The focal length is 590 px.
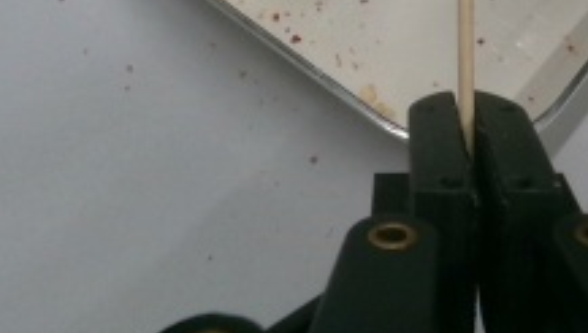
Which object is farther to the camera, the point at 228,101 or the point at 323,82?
the point at 228,101

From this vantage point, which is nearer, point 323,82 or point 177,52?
point 323,82

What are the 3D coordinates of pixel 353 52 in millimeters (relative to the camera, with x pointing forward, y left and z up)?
(159, -16, 31)

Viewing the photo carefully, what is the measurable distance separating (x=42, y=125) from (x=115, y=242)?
0.04 metres

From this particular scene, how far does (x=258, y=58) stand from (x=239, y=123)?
2.1 cm

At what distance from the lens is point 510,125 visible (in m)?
0.08

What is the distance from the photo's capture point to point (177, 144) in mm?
157

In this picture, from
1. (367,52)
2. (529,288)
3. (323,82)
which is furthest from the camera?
(367,52)

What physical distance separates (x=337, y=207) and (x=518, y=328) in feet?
0.24

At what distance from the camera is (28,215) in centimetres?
15.4

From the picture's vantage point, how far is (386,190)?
0.08 metres

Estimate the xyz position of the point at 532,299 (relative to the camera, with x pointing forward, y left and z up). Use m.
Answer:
(0.071, -0.030, -0.017)

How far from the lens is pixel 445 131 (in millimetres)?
82

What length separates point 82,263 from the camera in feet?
0.48

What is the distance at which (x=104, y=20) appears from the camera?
177mm

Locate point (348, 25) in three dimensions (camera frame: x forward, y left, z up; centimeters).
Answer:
(16.3, -1.5, 4.0)

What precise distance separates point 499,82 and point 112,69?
0.10 meters

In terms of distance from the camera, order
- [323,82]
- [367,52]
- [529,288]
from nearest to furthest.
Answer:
[529,288]
[323,82]
[367,52]

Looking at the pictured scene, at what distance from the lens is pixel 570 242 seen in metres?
0.06

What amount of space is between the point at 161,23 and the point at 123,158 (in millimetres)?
43

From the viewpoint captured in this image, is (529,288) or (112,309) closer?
(529,288)

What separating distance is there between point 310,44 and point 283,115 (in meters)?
0.02

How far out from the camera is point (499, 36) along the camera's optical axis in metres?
0.15
